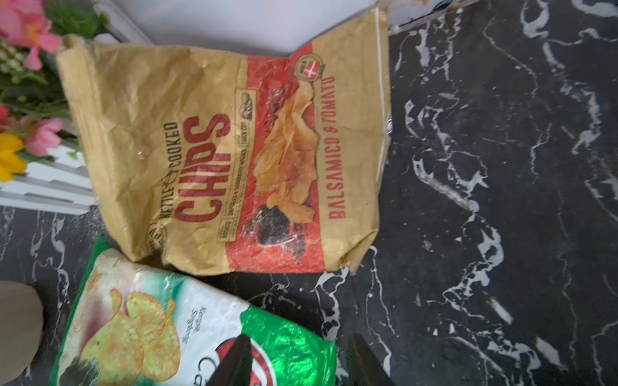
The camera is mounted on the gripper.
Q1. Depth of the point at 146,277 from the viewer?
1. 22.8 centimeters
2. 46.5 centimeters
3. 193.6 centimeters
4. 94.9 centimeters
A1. 1

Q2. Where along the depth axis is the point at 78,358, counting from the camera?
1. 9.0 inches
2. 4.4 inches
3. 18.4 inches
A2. 1

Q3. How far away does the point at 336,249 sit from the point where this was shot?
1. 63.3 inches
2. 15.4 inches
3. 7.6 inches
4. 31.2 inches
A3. 3

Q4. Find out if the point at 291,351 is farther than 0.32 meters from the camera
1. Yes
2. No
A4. 2

